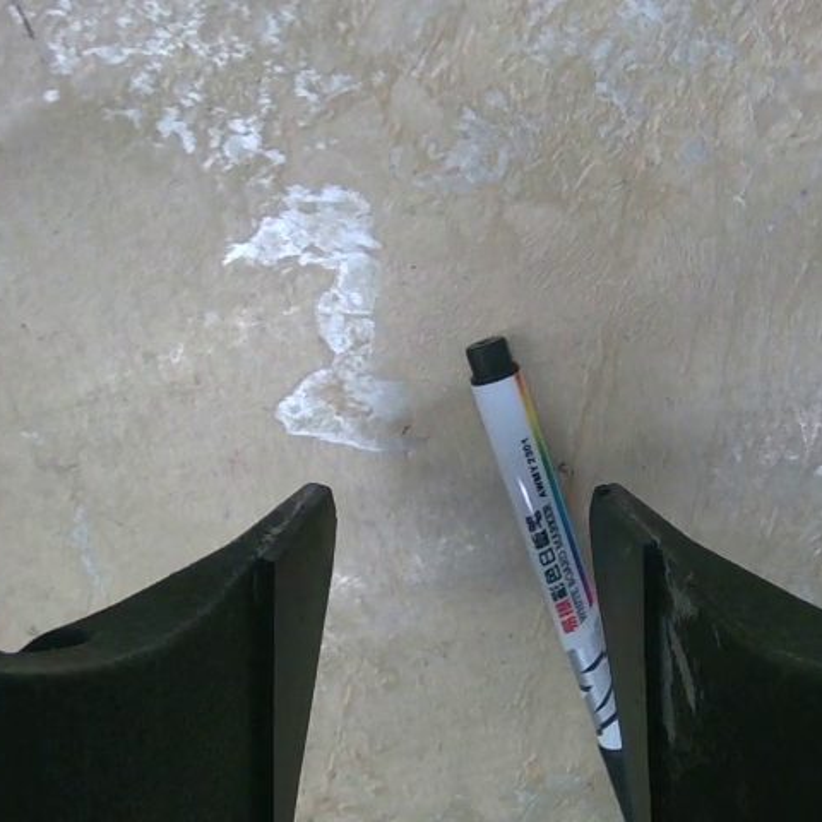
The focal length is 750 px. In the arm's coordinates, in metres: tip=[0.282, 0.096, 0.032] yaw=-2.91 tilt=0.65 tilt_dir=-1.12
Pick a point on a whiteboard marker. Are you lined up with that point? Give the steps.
Whiteboard marker: at (536, 514)
Going straight down, the gripper lands at: (479, 518)
Offset right in the image ≈ 0.013 m
Offset up in the image ≈ 0.003 m
Image right, in the arm's axes = (cos(yaw), sin(yaw)) = (cos(-2.91), sin(-2.91)) = (-0.973, -0.230)
Image up, in the arm's axes = (-sin(yaw), cos(yaw)) = (0.230, -0.973)
Move = offset right × image right + offset up × image up = 0.013 × (-0.973, -0.230) + 0.003 × (0.230, -0.973) = (-0.012, -0.006) m
New position = tip + move = (0.282, 0.096) + (-0.012, -0.006) = (0.270, 0.090) m
Distance to move = √((-0.012)² + (-0.006)²) = 0.013 m
Lined up (within 0.02 m)? 0.013 < 0.02, so yes
